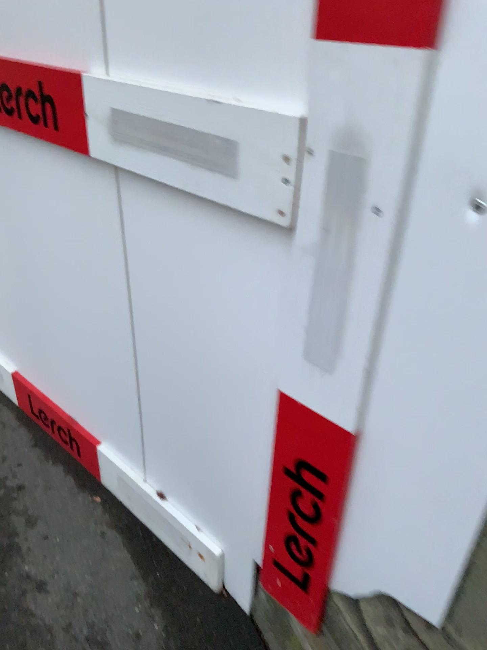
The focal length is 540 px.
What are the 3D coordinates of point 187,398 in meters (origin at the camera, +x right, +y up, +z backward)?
(-0.11, -0.17, -1.13)

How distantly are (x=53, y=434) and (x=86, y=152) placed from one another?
107 cm

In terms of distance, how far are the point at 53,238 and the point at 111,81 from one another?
530 millimetres

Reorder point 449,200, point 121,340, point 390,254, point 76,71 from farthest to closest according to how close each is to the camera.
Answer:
point 121,340
point 76,71
point 390,254
point 449,200

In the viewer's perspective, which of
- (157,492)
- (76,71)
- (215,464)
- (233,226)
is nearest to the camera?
(233,226)

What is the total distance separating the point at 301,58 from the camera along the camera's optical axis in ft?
2.13

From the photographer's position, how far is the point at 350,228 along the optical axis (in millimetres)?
662

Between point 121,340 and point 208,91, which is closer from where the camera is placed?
point 208,91

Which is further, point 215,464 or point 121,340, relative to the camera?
point 121,340

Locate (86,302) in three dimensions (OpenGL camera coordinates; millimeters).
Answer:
(-381, 38, -1319)

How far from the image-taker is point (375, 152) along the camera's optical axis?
0.62 meters

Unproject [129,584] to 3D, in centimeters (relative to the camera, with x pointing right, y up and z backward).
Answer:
(-28, -66, -134)

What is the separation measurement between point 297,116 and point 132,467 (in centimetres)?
110

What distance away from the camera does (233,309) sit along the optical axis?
92 centimetres

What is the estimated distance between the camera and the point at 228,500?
1.16 m

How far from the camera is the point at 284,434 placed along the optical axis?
0.90 metres

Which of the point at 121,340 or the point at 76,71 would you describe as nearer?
the point at 76,71

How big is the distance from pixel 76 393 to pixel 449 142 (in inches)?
50.6

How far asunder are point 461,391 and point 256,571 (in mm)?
722

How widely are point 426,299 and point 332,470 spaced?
0.33 meters

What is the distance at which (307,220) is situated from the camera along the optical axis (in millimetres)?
717

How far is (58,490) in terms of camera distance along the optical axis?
1.60 metres

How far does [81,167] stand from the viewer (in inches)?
43.8
